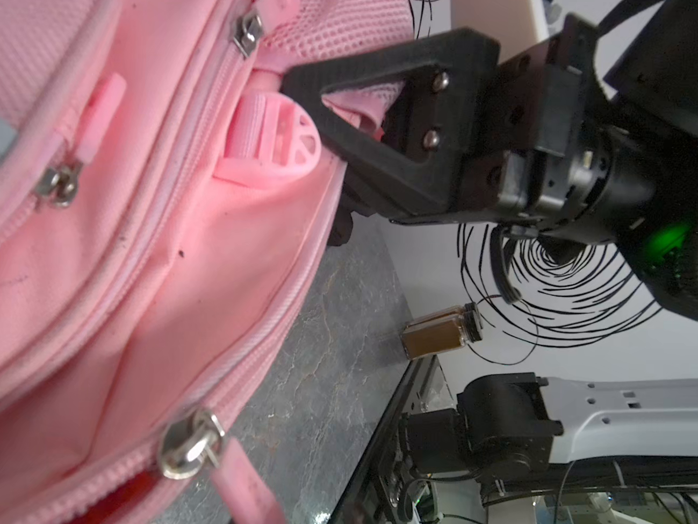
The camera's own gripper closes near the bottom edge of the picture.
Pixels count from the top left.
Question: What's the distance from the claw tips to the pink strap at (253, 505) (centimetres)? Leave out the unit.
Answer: 2.7

